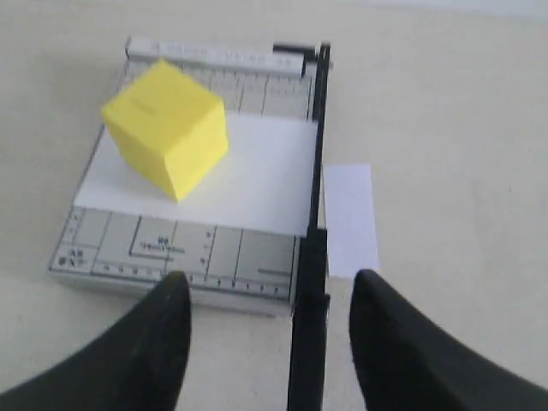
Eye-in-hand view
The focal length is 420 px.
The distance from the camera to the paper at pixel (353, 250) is fourteen inches.
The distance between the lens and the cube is eleven inches.
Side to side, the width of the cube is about three inches.
